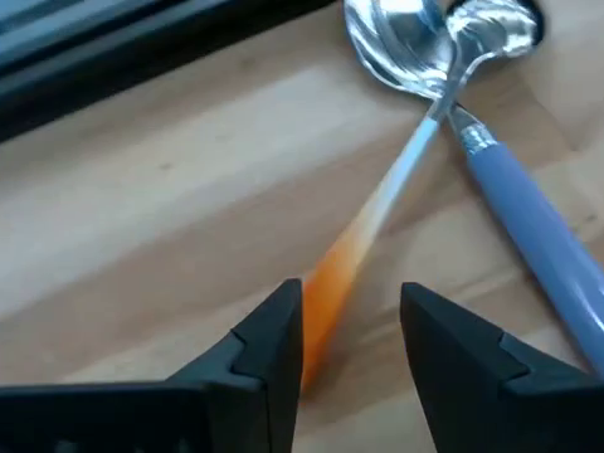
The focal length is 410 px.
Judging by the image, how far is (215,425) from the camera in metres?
0.04

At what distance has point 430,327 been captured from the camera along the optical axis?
0.266 ft

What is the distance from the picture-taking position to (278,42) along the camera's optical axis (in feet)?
0.54

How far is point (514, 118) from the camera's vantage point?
0.14 metres

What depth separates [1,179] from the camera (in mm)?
168

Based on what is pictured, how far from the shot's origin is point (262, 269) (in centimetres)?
13.6

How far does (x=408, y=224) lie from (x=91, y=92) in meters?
0.13

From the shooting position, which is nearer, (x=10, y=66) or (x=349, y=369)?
(x=349, y=369)

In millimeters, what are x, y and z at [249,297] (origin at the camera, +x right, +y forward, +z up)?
(-17, 134, -23)

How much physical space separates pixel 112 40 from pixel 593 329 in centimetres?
19.0

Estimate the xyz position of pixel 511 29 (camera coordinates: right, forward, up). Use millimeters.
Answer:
(71, 135, 67)

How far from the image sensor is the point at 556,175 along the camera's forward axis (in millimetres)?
127

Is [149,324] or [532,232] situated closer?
[532,232]

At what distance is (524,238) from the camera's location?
0.12 metres

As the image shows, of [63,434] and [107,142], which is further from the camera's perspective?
[107,142]

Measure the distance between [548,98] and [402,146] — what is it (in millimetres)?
53

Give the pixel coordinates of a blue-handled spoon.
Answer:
(542, 239)

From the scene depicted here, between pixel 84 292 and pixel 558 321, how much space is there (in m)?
0.15
